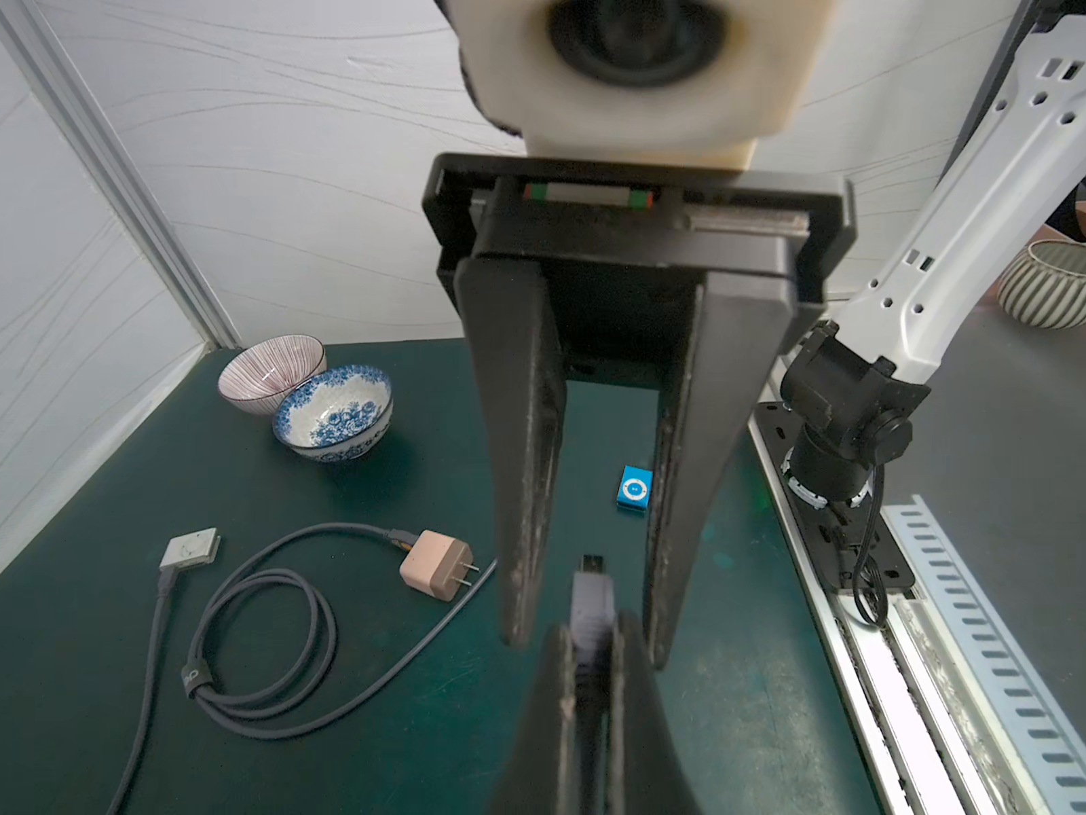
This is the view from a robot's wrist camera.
- Not the length, the width: how wide is the loose pink charger? I need it in centimeters.
- About 5.3 centimeters, judging by the image.
- What's the depth of the striped pink bowl near (x=270, y=370) in this frame? I need it in centimeters.
- Roughly 55.6 centimeters.
- From the loose pink charger near (x=438, y=564), how far is the striped pink bowl near (x=270, y=370)? I need it in centimeters.
- approx 35.3 centimeters
- For the loose pink charger and the blue-patterned bowl near (x=333, y=413), which is farther from the camera?
- The blue-patterned bowl.
